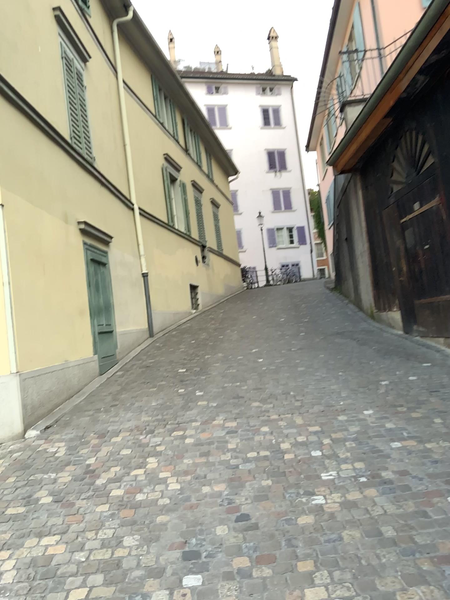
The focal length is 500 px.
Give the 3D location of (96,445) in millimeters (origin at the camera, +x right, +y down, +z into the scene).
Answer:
(-1098, 1244, 4234)

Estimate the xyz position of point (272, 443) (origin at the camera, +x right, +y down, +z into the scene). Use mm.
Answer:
(365, 1148, 3971)

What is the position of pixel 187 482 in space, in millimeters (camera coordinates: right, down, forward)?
(-259, 1245, 3377)

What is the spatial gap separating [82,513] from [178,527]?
0.67m

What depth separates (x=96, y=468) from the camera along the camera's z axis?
3.74 m

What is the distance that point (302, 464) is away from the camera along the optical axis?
3.51 metres

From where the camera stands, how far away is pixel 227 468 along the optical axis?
355 centimetres

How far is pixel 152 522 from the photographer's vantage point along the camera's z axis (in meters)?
2.90

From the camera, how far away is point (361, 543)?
250 centimetres

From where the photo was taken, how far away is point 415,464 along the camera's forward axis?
10.9 ft

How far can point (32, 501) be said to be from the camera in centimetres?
331

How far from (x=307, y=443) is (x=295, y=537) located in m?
1.31

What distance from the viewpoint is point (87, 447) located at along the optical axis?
4195mm

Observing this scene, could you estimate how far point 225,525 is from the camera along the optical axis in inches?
110
